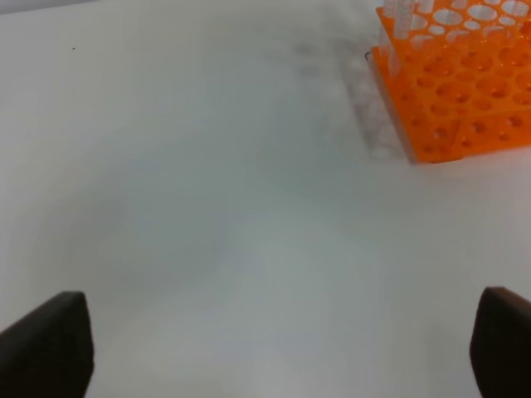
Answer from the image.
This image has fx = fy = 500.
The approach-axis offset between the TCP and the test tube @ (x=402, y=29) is 14.3 inches.
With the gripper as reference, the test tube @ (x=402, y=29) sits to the right.
